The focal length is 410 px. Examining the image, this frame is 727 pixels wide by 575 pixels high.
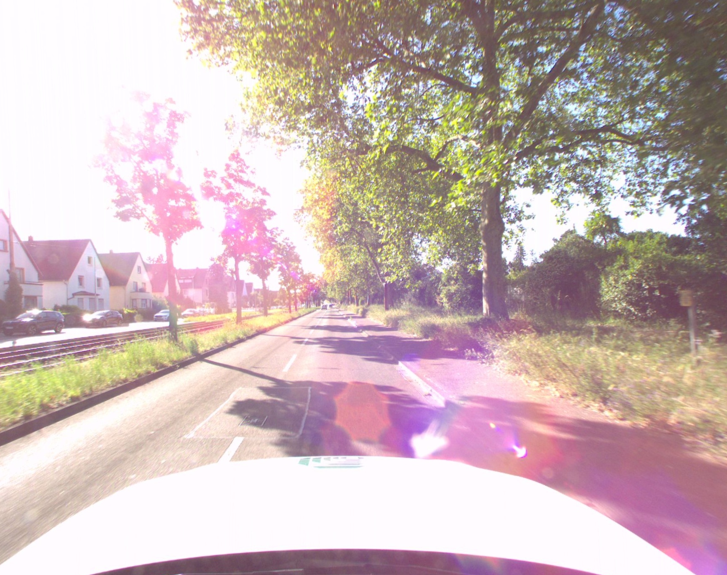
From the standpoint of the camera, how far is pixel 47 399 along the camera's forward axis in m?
5.48

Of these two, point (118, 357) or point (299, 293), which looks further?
point (299, 293)

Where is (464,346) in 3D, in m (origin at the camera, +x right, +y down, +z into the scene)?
(2.68, 1.60, 11.31)

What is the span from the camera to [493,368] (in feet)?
27.3

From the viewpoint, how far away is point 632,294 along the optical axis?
15.1 meters

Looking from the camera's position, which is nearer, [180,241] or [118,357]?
[118,357]

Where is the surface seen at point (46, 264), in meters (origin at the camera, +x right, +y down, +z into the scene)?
(-38.14, -2.72, 45.23)

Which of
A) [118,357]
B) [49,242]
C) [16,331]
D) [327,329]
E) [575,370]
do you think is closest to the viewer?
[575,370]

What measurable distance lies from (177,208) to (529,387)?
10.6 metres

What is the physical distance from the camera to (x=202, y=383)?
24.8 ft

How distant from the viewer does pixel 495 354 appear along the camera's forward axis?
9.27 metres

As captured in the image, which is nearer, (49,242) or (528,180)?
(528,180)

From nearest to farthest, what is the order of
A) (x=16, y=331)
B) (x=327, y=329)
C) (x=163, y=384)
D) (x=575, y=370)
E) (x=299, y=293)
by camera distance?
(x=575, y=370)
(x=163, y=384)
(x=327, y=329)
(x=16, y=331)
(x=299, y=293)

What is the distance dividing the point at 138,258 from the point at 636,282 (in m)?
65.5

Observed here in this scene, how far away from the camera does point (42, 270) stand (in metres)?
44.6

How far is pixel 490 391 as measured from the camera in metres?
6.41

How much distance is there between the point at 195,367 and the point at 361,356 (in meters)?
4.47

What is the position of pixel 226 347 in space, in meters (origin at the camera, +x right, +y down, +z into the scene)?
(-5.02, 2.16, 14.15)

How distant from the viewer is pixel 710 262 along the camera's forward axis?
12.4m

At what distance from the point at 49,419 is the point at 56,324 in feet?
98.9

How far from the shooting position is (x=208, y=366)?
32.3ft

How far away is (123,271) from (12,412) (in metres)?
63.0

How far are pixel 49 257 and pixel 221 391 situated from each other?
5322cm
